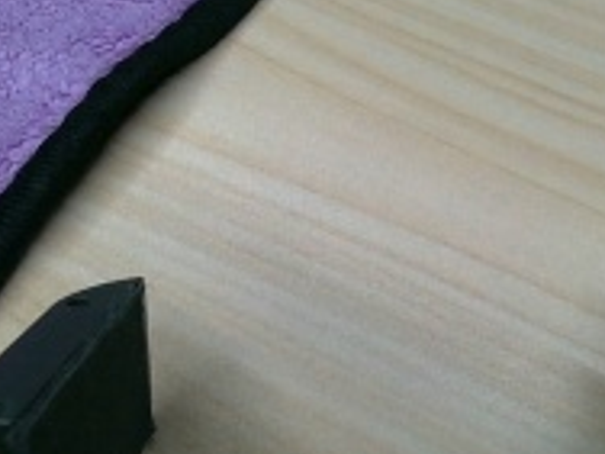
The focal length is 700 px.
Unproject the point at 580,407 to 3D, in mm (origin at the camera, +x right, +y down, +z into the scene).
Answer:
(42, 27, 102)

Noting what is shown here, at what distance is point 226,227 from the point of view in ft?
0.401

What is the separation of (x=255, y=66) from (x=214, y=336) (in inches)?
2.35

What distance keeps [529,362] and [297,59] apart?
76 mm

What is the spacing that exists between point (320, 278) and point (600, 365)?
0.046 metres

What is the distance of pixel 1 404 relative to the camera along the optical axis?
2.37 inches

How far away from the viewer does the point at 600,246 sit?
0.118 metres

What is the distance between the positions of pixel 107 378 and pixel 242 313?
0.133 ft

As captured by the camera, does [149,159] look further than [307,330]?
Yes

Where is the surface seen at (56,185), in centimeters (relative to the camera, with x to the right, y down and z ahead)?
(-4.4, -0.7, 12.8)

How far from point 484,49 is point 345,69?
2.9 cm

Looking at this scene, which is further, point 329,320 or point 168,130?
point 168,130

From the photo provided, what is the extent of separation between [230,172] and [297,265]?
0.023 m

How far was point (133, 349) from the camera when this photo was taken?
81 mm

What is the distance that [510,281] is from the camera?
0.115m

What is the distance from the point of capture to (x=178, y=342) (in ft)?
0.363

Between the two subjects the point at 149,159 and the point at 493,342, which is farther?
the point at 149,159

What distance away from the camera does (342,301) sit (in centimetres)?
11.4

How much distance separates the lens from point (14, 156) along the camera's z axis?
0.131 meters

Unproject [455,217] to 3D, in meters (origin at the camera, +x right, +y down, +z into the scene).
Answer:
(0.027, -0.002, 0.122)

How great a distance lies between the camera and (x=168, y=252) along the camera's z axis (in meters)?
0.120
